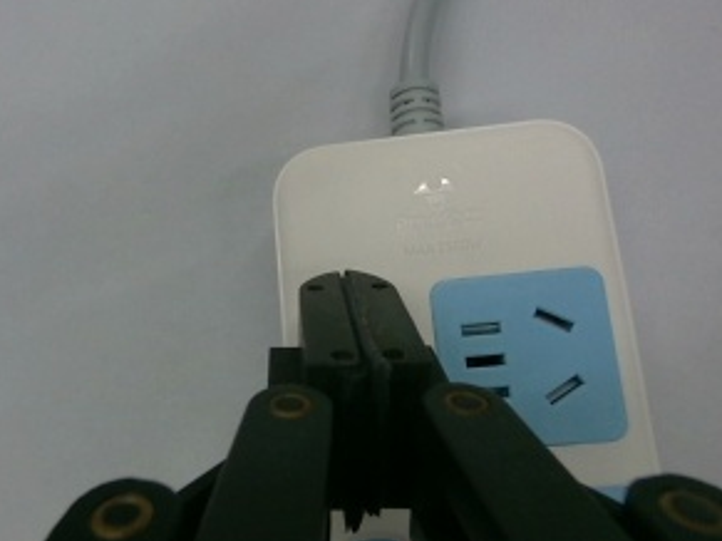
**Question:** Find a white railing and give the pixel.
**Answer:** This photo doesn't show any white railing.

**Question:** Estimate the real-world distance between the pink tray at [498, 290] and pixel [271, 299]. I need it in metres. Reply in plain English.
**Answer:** I don't see any pink tray in this image.

